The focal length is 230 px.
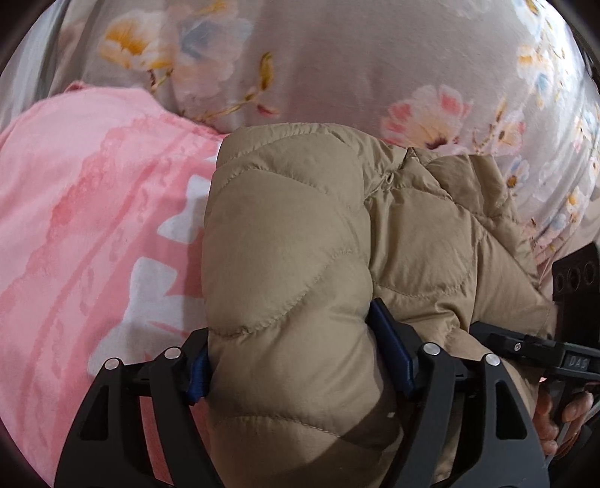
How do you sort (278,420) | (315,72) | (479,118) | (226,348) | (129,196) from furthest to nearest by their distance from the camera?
1. (479,118)
2. (315,72)
3. (129,196)
4. (226,348)
5. (278,420)

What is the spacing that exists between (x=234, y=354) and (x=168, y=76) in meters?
0.456

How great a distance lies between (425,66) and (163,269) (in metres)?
0.475

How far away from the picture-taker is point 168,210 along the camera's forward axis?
0.227 meters

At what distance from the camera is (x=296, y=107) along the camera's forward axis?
1.174 feet

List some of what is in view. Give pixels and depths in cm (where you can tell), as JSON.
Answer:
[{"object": "grey floral cloth", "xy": [338, 75], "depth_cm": 30.0}, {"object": "tan quilted jacket", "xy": [293, 263], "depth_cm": 9.8}, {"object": "pink blanket", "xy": [75, 225]}]

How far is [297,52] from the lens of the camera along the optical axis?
0.272m

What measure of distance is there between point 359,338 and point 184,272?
15.8 centimetres

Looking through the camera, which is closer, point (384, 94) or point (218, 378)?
point (218, 378)

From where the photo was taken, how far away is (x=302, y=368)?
0.073 m

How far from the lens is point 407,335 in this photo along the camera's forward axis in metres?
0.087

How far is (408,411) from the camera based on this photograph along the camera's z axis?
6.5 centimetres

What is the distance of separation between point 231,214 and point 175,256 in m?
0.107

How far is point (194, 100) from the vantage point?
0.334 meters

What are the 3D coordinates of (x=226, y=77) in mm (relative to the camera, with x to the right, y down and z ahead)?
(-126, -285, 306)

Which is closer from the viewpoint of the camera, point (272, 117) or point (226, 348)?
point (226, 348)

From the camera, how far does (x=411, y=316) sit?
12.4 centimetres

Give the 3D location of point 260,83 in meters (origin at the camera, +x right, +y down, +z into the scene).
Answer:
(-0.067, -0.273, 0.320)
